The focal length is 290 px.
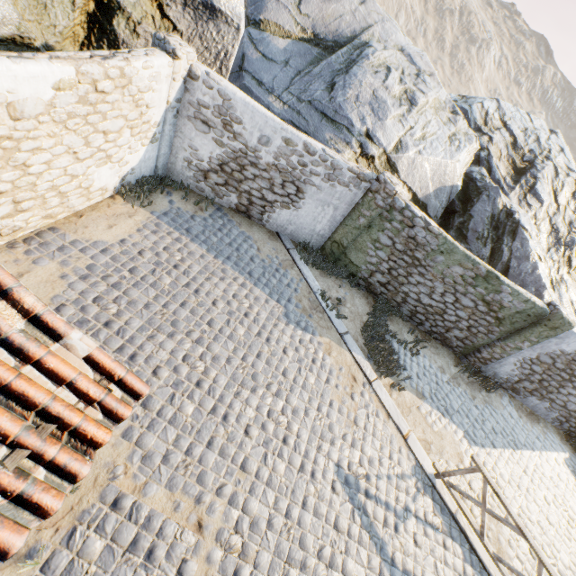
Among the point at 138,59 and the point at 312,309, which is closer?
the point at 138,59

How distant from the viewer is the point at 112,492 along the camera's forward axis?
4.03 m

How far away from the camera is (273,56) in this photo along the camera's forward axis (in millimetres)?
8992

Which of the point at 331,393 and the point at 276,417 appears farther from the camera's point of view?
the point at 331,393

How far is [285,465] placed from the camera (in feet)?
17.5

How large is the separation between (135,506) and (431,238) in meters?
8.68

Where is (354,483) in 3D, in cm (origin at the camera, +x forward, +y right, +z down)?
(575, 132, 391)

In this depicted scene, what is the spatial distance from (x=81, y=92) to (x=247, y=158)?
151 inches

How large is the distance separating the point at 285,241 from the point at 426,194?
5.30 meters

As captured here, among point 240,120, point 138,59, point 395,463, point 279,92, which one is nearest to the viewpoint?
point 138,59

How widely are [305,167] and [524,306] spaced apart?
293 inches

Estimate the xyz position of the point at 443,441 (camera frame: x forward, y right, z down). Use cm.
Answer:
(754, 406, 402)

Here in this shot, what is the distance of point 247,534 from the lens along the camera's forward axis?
4473 mm

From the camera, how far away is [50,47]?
6.23 m

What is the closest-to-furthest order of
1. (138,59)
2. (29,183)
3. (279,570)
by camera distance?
(279,570) < (29,183) < (138,59)

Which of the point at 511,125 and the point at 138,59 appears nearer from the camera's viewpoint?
the point at 138,59

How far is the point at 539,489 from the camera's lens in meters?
8.22

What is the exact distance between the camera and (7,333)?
1713mm

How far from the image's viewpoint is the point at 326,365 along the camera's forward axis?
718 centimetres

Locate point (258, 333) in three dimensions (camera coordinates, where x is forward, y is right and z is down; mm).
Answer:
(6781, -689, 1070)

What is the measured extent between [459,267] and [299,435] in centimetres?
646

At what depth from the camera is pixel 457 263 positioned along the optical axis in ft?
27.2

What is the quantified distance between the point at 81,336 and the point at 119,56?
581 centimetres
